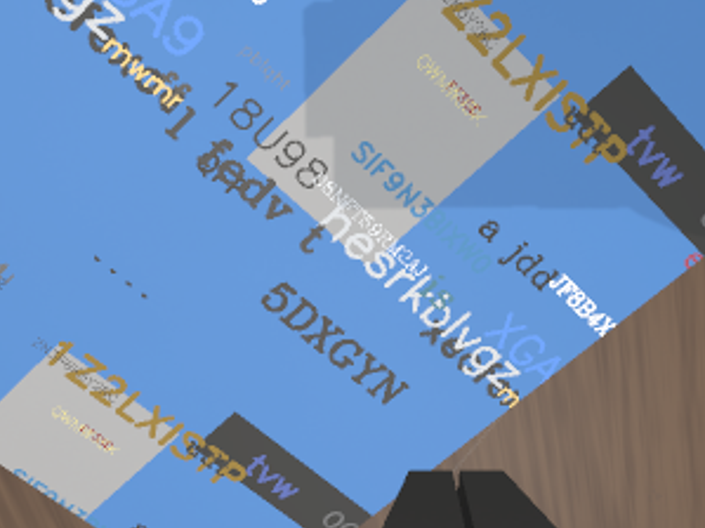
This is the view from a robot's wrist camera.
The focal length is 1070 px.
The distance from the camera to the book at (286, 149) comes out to 154 mm.
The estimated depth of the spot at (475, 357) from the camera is 171 mm.
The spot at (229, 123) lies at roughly 152 mm from the camera.
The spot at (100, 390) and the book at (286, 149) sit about 52 mm from each other.
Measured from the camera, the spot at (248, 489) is 183 mm away.
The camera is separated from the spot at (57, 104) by 150 mm.
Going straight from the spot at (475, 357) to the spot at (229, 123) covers 55 mm.
